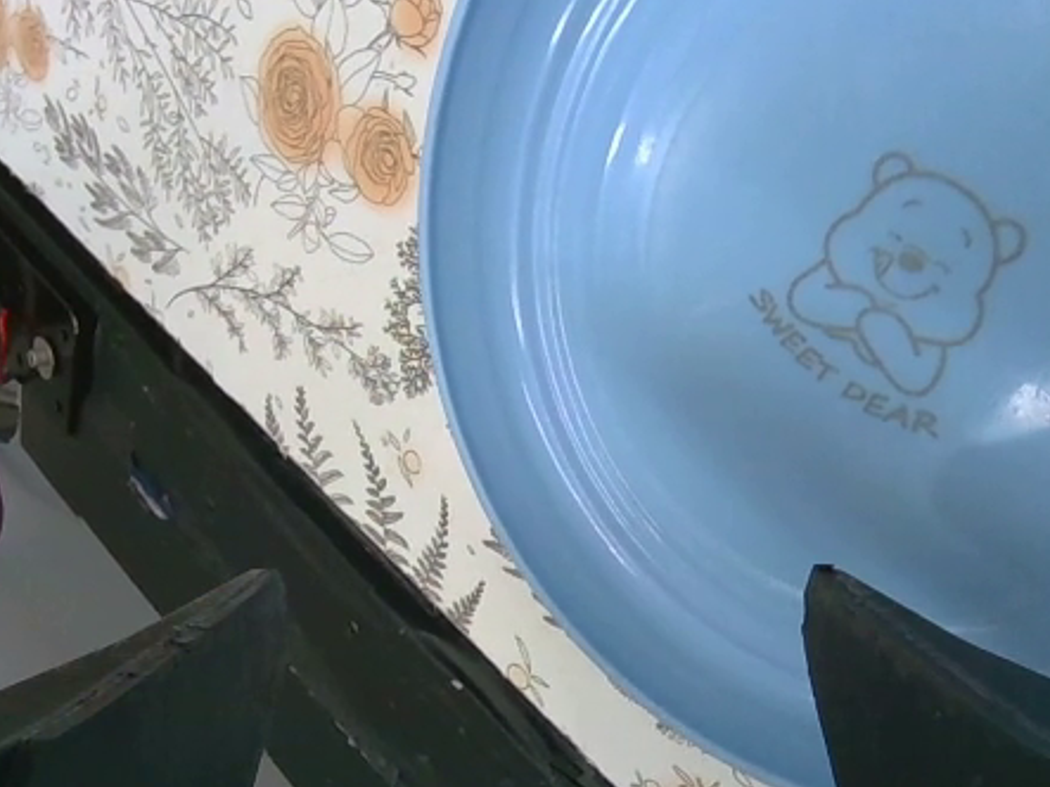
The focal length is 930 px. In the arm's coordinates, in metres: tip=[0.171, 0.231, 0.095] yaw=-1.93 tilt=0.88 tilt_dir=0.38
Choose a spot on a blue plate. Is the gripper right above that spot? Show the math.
Blue plate: at (866, 240)
Spot straight below the gripper: (740, 499)
Offset right in the image ≈ 0.023 m
Offset up in the image ≈ 0.055 m
Image right, in the arm's axes = (cos(yaw), sin(yaw)) = (cos(-1.93), sin(-1.93)) = (-0.352, -0.936)
Image up, in the arm's axes = (-sin(yaw), cos(yaw)) = (0.936, -0.352)
Move = offset right × image right + offset up × image up = 0.023 × (-0.352, -0.936) + 0.055 × (0.936, -0.352) = (0.043, -0.041) m
Goal = tip + move = (0.171, 0.231) + (0.043, -0.041) = (0.214, 0.190) m
Distance to move = √(0.043² + (-0.041)²) = 0.059 m
Lined up (within 0.02 m)? 0.059 ≥ 0.02, so no
